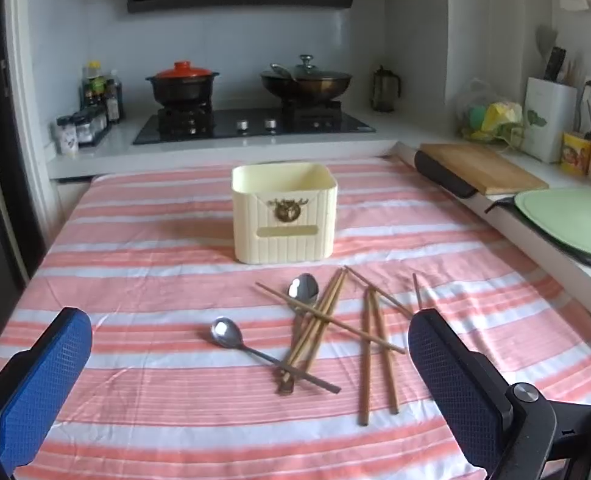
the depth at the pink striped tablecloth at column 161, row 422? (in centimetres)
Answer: 33.6
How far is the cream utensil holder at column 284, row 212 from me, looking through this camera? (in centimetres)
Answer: 56.3
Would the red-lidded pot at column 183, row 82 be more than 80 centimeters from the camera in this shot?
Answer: yes
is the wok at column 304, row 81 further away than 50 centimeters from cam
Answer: yes
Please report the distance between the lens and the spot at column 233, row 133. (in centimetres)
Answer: 109.7
